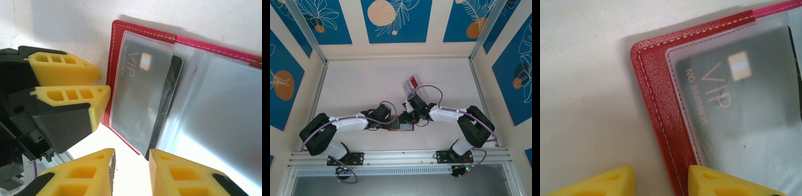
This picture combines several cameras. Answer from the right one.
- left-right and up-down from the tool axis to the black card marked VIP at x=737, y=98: 1.4 inches to the right, then 1.2 inches up.
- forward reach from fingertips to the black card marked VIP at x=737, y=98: 0.7 inches.
